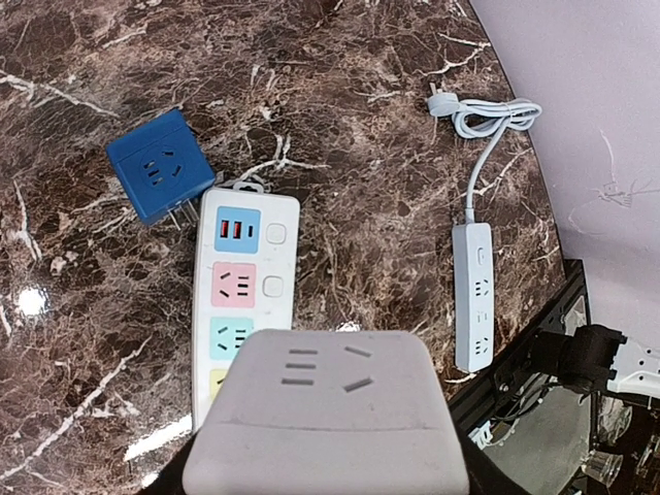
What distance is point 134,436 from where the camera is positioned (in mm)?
253

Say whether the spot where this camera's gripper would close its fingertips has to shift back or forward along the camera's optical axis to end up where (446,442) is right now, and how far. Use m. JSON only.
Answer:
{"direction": "back", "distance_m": 0.032}

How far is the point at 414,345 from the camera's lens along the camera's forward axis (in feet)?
0.305

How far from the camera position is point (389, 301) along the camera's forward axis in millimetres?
356

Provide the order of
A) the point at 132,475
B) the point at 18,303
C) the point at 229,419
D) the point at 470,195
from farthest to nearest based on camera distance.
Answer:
the point at 470,195 > the point at 132,475 > the point at 18,303 > the point at 229,419

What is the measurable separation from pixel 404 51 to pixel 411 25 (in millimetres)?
49

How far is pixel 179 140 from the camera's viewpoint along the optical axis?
219 millimetres

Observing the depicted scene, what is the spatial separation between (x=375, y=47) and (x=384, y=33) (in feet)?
0.096

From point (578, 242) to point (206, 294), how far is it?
623mm

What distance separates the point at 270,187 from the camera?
30.6 cm

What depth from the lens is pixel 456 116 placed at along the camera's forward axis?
38.6cm

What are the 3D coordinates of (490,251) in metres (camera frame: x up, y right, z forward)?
(-0.003, 0.197, 0.382)

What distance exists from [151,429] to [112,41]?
0.349 meters

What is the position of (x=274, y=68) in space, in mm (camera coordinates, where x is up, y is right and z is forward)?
(172, -44, 307)

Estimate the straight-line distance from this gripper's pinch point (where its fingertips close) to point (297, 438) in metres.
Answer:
0.034

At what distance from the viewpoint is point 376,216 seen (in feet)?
1.150

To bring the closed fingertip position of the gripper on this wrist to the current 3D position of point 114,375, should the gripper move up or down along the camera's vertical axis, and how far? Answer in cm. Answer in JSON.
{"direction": "down", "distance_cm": 5.3}

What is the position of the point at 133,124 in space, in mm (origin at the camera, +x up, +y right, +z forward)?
(104, -158, 257)

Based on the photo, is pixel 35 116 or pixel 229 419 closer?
pixel 229 419

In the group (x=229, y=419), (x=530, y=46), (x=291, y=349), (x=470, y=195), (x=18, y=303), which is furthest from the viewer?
(x=530, y=46)

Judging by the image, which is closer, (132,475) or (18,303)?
(18,303)

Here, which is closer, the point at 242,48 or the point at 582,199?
the point at 242,48

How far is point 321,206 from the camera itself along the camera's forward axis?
32.6 cm

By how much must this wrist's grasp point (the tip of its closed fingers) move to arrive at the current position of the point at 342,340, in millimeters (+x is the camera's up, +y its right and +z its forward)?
(28, 4, 4)

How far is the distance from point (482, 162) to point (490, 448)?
40.7 cm

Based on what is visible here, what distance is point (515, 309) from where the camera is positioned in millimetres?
444

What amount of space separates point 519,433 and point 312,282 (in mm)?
449
